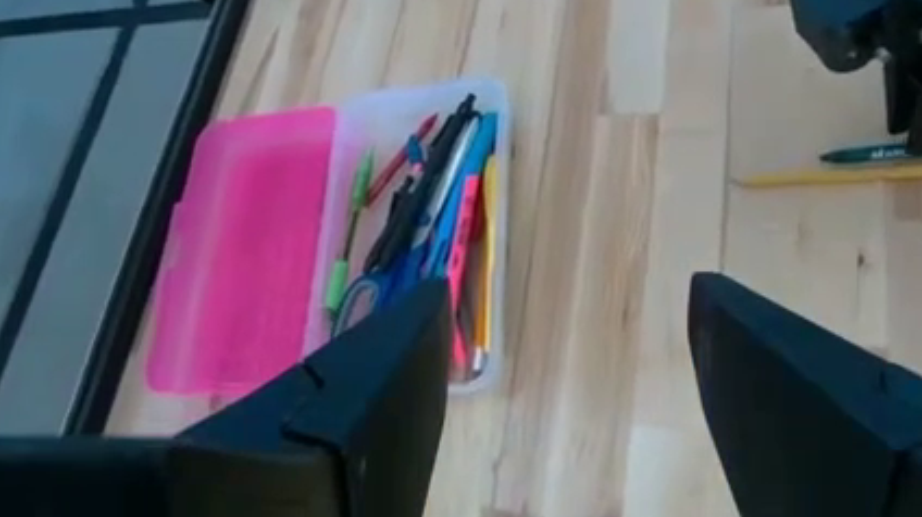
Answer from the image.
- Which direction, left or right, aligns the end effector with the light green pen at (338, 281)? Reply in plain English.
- To reach the light green pen at (338, 281), the hand has to go left.
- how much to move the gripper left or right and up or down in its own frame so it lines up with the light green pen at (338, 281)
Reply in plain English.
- The sideways and vertical offset from the gripper's axis to the light green pen at (338, 281) is 12.8 cm left and 16.9 cm down.
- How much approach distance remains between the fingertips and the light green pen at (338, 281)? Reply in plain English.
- The light green pen at (338, 281) lies ahead of the gripper tips, along the gripper axis, by 33.3 cm.
